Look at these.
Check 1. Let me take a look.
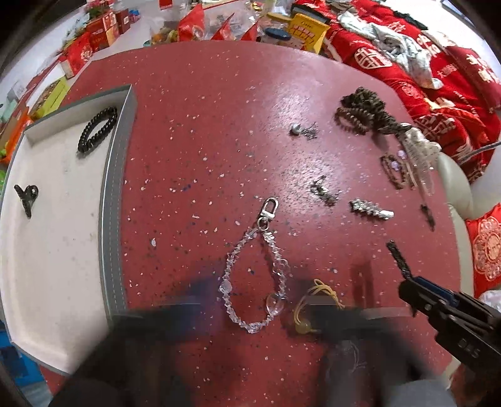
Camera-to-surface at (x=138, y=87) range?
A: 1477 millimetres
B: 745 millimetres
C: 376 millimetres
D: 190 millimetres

D

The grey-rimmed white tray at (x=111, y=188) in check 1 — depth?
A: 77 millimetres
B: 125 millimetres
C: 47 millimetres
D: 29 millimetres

B

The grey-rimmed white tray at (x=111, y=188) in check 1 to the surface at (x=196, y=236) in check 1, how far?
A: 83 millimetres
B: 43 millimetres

A

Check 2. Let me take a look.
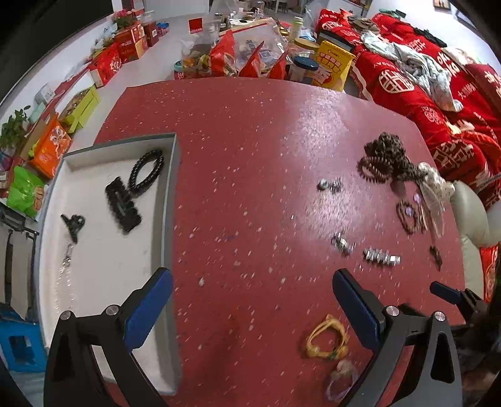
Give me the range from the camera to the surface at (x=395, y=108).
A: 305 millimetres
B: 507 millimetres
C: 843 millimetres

C

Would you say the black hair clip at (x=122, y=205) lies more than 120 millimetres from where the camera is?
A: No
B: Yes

B

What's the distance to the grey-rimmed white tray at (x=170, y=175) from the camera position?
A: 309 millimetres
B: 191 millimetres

B

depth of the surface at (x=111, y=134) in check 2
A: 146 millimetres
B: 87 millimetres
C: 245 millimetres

C

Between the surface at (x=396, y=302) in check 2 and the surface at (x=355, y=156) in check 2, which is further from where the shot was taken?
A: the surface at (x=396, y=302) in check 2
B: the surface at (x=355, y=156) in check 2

B

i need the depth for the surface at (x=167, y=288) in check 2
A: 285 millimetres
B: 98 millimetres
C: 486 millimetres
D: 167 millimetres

B

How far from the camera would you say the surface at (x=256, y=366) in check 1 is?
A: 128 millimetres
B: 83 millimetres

A

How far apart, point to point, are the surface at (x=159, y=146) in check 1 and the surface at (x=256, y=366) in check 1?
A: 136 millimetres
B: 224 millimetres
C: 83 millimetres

B

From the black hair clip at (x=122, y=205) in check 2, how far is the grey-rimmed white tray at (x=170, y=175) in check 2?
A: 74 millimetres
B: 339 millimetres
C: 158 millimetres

A

